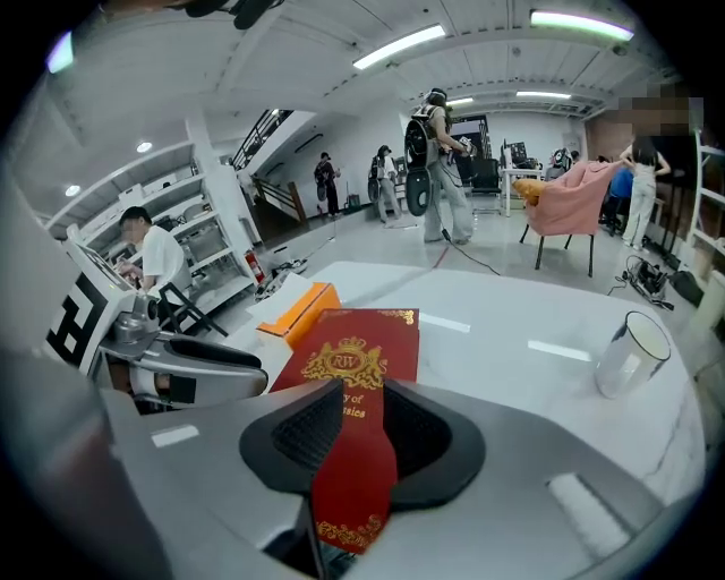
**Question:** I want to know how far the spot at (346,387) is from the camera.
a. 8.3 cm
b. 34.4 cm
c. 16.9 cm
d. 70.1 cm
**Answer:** c. 16.9 cm

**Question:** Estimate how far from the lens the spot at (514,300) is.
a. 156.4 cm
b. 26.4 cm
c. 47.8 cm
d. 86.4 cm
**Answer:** b. 26.4 cm

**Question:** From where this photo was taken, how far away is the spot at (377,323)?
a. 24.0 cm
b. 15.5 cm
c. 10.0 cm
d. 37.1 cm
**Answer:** a. 24.0 cm

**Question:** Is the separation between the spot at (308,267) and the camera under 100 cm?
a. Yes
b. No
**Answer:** b. No

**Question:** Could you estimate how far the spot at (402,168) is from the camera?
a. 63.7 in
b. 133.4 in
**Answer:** b. 133.4 in

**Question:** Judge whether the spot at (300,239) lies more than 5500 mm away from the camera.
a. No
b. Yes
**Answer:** a. No

